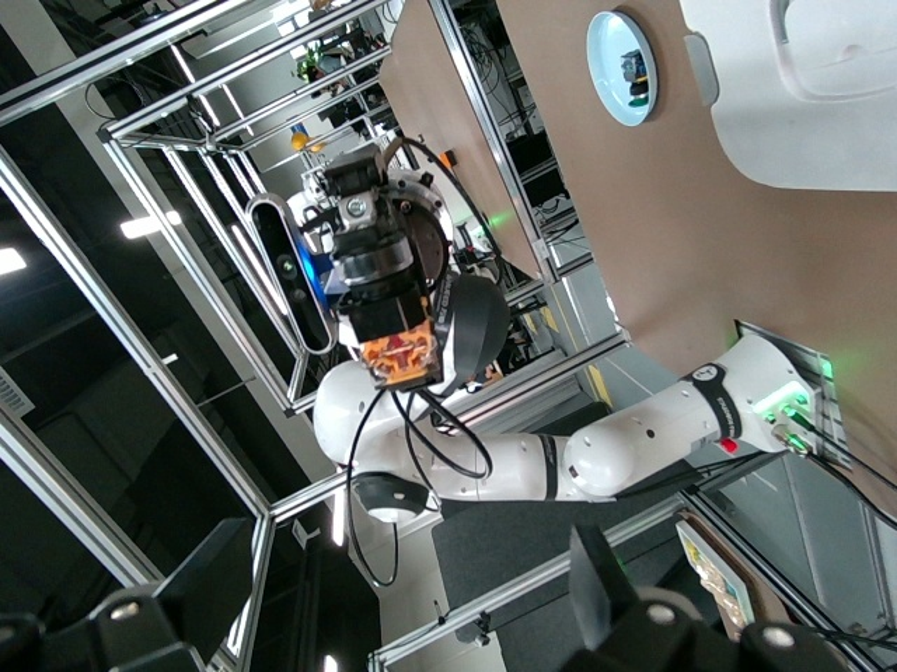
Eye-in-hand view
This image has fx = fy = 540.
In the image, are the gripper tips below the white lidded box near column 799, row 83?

yes

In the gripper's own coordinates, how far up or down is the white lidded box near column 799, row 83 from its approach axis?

up: 22.3 cm

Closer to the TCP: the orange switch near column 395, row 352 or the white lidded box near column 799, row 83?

the orange switch

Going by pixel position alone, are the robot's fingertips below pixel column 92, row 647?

no

